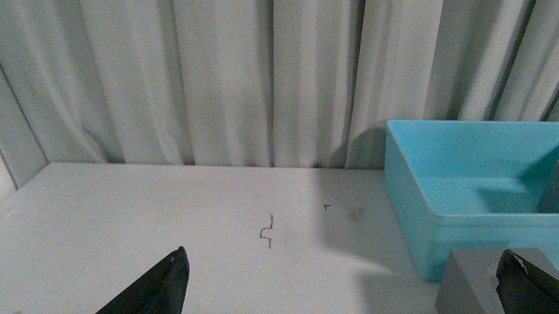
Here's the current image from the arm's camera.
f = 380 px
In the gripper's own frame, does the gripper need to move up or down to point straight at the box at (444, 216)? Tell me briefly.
It's down in the gripper's frame.

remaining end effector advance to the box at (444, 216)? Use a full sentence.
Ignoring sideways offset, the box at (444, 216) is ahead of the fingertips along the approach axis by 223 millimetres.

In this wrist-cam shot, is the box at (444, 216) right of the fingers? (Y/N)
Y

